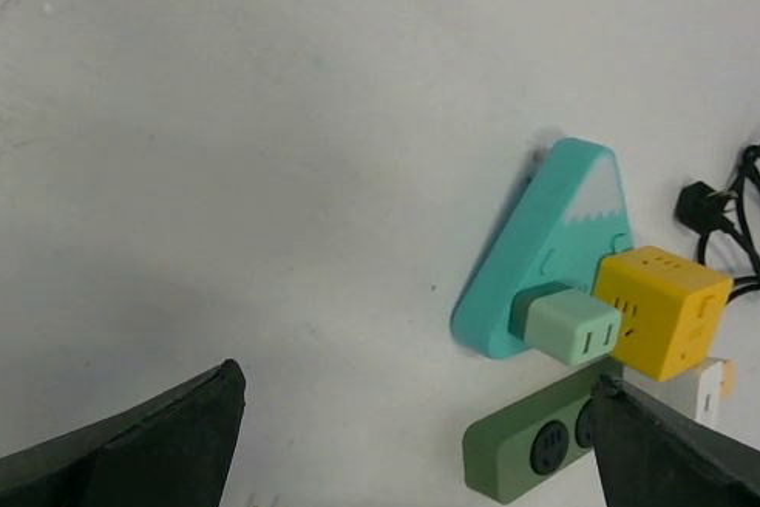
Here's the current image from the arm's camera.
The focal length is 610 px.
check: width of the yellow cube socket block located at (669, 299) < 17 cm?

Yes

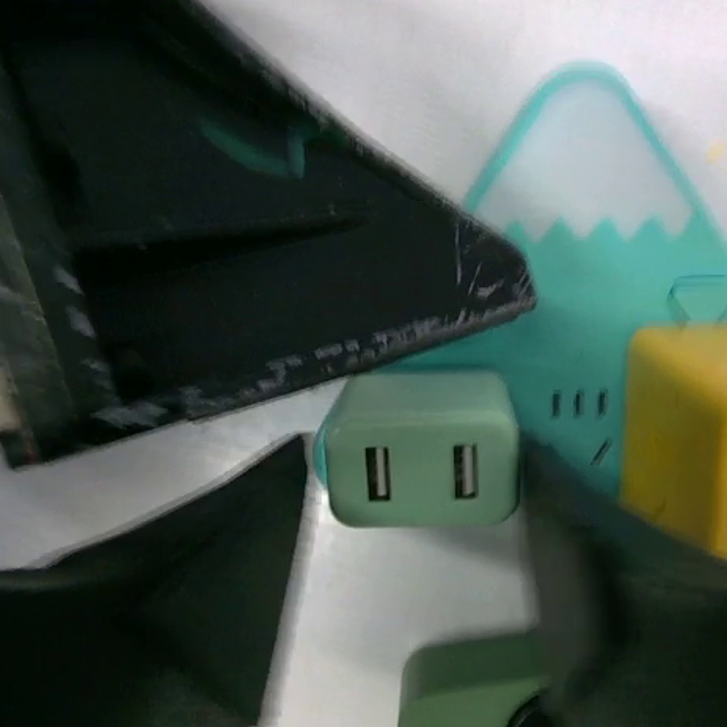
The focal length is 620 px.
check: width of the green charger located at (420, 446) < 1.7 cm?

No

